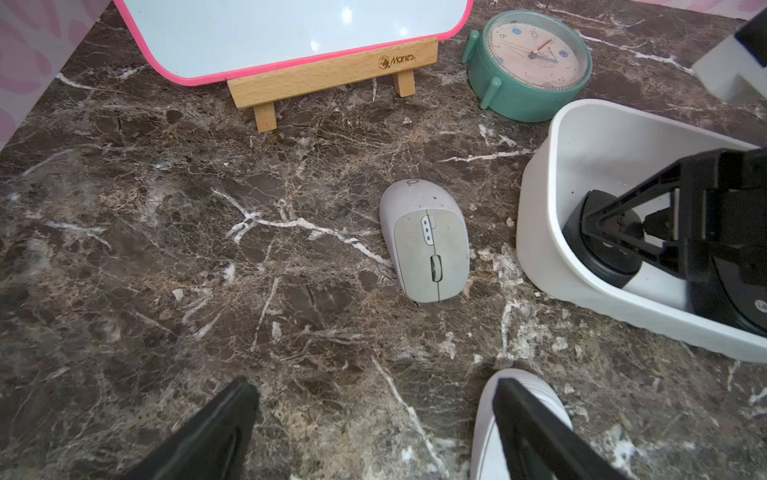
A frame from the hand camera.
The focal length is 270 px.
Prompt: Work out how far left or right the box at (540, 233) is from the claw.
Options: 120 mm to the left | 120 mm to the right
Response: 120 mm to the right

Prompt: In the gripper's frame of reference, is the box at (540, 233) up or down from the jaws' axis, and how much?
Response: 4 mm up

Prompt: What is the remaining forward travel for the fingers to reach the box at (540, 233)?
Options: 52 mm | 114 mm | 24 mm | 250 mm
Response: 114 mm

